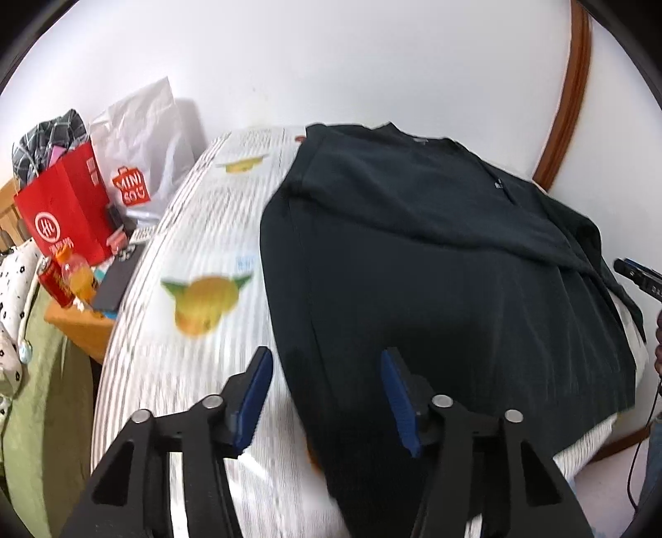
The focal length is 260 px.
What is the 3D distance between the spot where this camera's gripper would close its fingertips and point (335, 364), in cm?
3.2

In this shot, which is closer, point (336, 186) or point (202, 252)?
point (202, 252)

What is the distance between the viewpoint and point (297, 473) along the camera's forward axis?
0.386ft

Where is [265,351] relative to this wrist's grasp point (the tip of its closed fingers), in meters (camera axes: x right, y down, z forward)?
(-0.028, -0.004, -0.020)

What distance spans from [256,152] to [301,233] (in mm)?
229

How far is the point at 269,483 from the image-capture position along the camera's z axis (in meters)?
0.111

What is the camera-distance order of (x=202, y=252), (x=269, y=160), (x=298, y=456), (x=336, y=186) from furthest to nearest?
(x=269, y=160) → (x=336, y=186) → (x=202, y=252) → (x=298, y=456)

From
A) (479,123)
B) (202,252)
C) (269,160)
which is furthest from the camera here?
(479,123)

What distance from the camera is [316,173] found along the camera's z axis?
0.274 metres

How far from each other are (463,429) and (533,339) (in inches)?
7.42

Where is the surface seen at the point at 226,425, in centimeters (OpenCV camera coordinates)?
(-3.2, 4.5, 6.8)

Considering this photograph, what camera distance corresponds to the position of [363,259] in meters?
0.213

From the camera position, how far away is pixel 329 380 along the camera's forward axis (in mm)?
151

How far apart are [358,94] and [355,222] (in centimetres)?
39.9

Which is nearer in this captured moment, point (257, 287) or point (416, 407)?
point (416, 407)

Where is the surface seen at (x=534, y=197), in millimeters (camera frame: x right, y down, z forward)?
(454, -191, 392)

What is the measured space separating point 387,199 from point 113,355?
306mm

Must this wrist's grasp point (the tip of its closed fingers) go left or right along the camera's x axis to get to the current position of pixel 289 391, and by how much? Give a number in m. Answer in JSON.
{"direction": "left", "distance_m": 0.023}

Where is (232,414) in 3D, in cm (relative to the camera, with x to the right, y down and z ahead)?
(-3.0, 4.1, 7.0)

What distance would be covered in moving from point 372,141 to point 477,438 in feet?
1.481

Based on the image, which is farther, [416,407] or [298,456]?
[298,456]

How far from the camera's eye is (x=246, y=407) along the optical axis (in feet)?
0.249

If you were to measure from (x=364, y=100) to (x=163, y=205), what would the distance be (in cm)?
48.9

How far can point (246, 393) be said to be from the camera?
81 mm

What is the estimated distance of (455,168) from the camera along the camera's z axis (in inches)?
15.60

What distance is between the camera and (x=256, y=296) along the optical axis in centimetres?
19.4

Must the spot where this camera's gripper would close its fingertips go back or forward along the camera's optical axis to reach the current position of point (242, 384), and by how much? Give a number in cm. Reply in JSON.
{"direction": "back", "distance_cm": 4.5}
